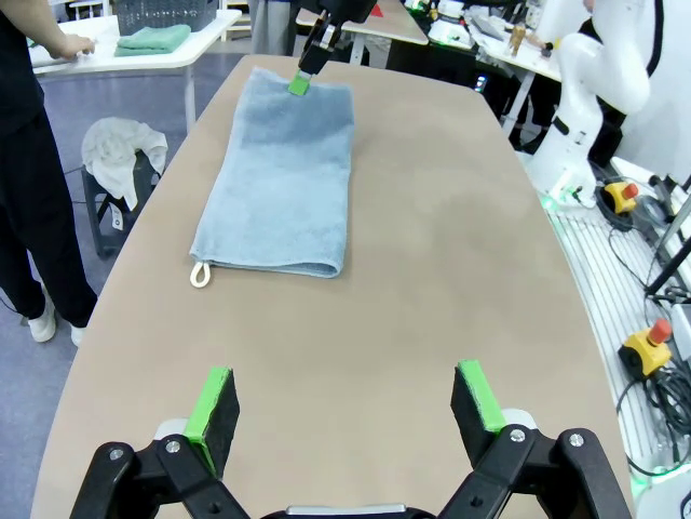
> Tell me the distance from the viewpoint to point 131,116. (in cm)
Judging by eye, point 131,116 is 217.5 cm from the camera.
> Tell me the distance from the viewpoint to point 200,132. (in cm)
Judging by eye, point 200,132 is 59.3 cm from the camera.
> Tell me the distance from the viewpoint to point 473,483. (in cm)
Judging by eye, point 473,483 is 7.8 cm from the camera.
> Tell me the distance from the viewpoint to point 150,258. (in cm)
Judging by eye, point 150,258 is 41.2 cm from the camera.
